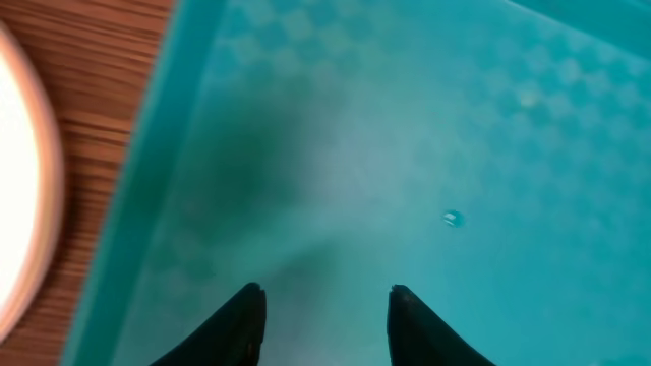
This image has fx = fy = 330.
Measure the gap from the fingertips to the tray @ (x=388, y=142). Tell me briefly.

3.3 in.

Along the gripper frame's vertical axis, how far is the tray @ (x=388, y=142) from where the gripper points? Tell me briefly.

You'd move 0.8 in up.

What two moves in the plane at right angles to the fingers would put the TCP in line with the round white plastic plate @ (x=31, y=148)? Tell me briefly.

Translate 4.2 in left and 1.2 in up.

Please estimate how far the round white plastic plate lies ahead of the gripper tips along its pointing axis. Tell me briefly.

Roughly 1.7 in.

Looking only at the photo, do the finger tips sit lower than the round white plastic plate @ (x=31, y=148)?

Yes.

